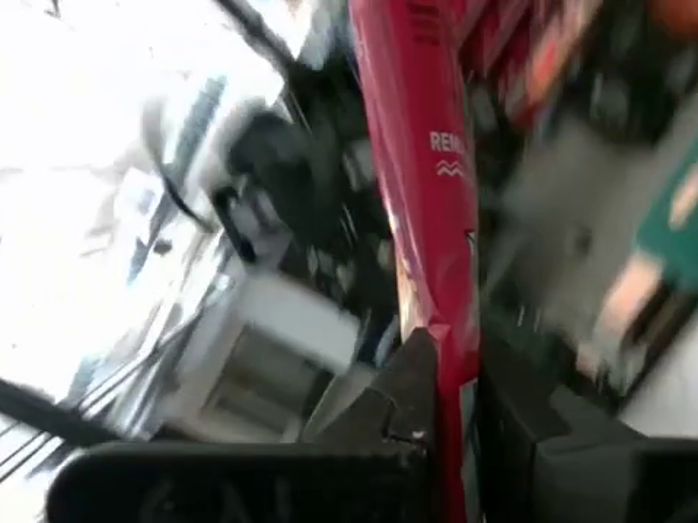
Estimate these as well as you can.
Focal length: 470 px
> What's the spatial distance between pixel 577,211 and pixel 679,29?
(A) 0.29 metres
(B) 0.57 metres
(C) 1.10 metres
C
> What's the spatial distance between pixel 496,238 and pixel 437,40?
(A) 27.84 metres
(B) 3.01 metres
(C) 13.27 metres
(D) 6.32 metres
B
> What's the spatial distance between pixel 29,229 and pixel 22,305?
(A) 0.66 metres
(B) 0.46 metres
A
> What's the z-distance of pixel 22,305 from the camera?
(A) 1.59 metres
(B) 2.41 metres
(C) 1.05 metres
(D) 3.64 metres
D
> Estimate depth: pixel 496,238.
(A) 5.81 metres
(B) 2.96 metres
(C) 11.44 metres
B
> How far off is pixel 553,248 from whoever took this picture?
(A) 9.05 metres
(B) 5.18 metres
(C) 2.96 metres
C
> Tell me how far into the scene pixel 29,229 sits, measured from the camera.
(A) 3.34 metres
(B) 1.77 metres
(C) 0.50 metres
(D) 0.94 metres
A
